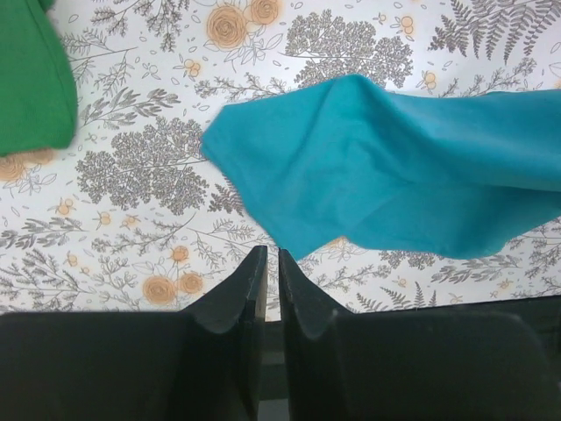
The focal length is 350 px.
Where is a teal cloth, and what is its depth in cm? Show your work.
Location: (450, 177)
Opposite edges: (381, 89), (381, 248)
Span in pixels = 248 - 89 = 159 px
Real span ≈ 17.7 cm
Distance = focal length × real span / span in pixels = 350 × 17.7 / 159 = 39.0 cm
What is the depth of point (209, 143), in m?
0.37
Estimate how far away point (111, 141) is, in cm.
36.7
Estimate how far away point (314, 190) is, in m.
0.37
